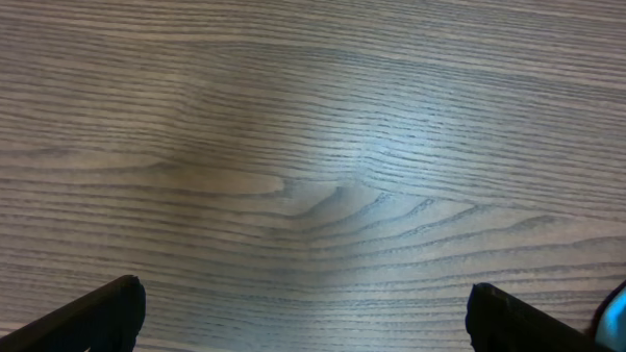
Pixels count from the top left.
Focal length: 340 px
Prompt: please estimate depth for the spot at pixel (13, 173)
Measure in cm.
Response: around 22.4 centimeters

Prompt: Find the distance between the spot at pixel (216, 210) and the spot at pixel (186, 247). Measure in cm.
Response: around 3.2 centimeters

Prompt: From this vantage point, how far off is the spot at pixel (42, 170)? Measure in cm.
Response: around 22.4 centimeters

